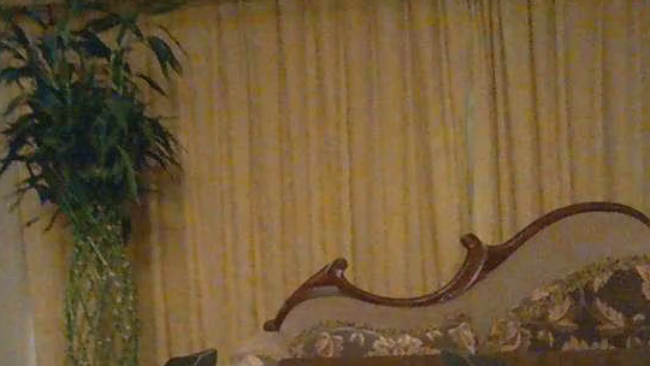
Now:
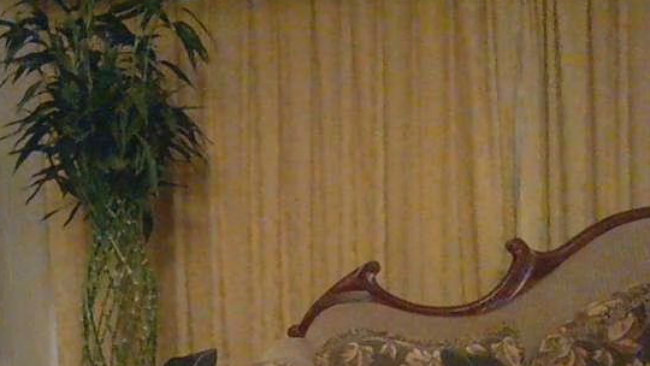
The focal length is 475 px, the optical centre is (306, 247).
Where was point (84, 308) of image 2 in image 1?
[67, 311]
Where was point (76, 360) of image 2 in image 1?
[57, 362]
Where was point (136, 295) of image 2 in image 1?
[118, 296]
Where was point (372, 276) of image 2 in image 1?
[341, 272]
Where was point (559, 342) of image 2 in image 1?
[507, 325]
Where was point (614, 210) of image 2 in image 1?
[556, 205]
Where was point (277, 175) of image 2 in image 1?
[248, 179]
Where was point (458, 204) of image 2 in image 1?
[418, 203]
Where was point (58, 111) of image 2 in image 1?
[38, 122]
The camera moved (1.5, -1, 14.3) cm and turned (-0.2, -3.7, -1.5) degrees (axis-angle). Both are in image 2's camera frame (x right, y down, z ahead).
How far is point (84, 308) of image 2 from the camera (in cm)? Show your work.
Same point in image 1: (67, 311)
Lens distortion: small
With the camera's turn undone = (67, 311) rotated by (0.2, 3.7, 1.5) degrees = (103, 302)
Disparity in x = 103 − 84 = 19 px
Pixels from centre = 103 − 306 = -203 px
Depth = (focal length × move right − pixels from centre × move ahead) ÷ disparity = (475 × 1.5 − (-203) × 14.3) ÷ 19 = (712.5 − (-2902.9)) ÷ 19 = 3615.4 ÷ 19 = 190.3 cm
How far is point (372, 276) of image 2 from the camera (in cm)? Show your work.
Same point in image 1: (341, 272)
Lens distortion: small
With the camera's turn undone = (341, 272) rotated by (0.2, 3.7, 1.5) degrees = (371, 272)
Disparity in y = 272 − 276 = -4 px, too small to triangulate
Depth ≈ 191.6 cm
